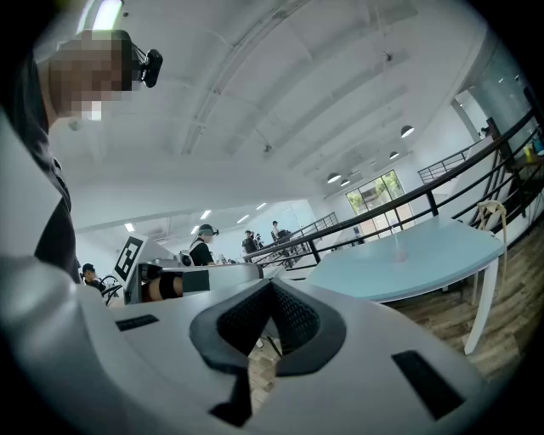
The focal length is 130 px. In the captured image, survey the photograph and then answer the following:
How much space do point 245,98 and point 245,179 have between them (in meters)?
2.204

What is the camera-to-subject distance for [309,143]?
4.345m

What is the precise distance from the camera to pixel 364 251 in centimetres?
101.5

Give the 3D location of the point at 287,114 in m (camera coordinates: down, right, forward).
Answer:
(-2.679, 0.427, 2.830)

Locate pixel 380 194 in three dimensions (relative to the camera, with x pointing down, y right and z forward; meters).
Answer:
(-1.327, 6.443, 6.212)

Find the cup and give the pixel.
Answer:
(399, 252)

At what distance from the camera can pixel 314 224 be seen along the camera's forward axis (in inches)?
232.71

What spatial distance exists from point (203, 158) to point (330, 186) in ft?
21.403

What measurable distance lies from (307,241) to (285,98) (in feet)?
10.166

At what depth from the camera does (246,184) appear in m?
3.824

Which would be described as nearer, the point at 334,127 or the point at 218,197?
the point at 218,197

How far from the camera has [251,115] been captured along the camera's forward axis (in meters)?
2.442

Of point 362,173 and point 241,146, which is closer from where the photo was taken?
point 241,146

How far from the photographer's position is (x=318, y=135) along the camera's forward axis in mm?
4050

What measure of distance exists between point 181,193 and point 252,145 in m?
2.374

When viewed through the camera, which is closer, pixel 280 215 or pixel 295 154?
pixel 295 154

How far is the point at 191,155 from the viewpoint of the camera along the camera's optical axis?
2.650 m

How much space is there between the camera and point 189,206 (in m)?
2.521
